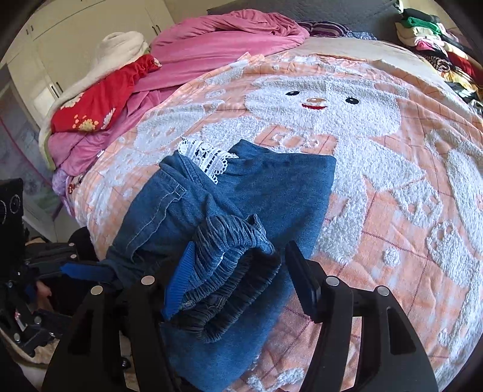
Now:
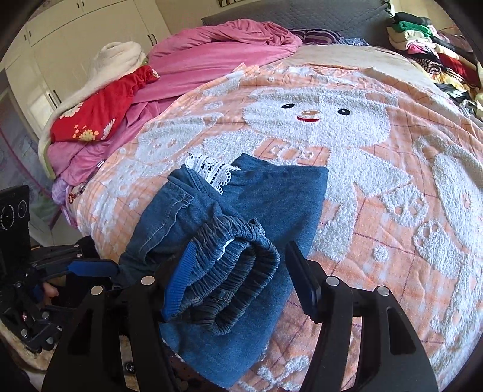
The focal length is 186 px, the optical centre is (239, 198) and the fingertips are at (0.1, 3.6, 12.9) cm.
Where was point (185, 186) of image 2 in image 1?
[178, 176]
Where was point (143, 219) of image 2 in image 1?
[131, 210]
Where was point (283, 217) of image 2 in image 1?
[284, 212]
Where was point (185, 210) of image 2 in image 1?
[177, 205]
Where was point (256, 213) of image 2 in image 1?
[253, 207]
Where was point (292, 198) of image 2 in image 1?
[295, 190]
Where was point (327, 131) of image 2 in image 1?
[334, 119]
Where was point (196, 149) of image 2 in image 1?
[193, 136]
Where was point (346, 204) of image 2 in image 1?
[355, 199]
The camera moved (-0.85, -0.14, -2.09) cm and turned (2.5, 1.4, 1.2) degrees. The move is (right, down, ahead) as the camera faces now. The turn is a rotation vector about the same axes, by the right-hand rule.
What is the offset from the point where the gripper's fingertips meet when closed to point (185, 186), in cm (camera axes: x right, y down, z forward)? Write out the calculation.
Match in image 1: (178, 176)
Lens distortion: too large to triangulate
Estimated depth ~ 18.5 cm
Right of the camera = (x - centre x) * depth / focal length = (185 - 239) * 18.5 / 186 = -5.4 cm
Down from the camera = (y - centre y) * depth / focal length = (186 - 198) * 18.5 / 186 = -1.2 cm
Offset = (right, down, depth) - fingertips = (-5.4, -1.2, 18.5) - (0.1, 3.6, 12.9) = (-5.5, -4.8, 5.6) cm
Between the fingers? no
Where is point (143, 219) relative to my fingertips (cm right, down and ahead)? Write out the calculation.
Match in image 1: (131, 210)
Lens distortion: too large to triangulate
Estimated depth ~ 19.0 cm
Right of the camera ~ -10.9 cm
Down from the camera ~ 2.3 cm
Offset = (right, down, depth) - fingertips = (-10.9, 2.3, 19.0) - (0.1, 3.6, 12.9) = (-11.0, -1.3, 6.1) cm
Between the fingers? no
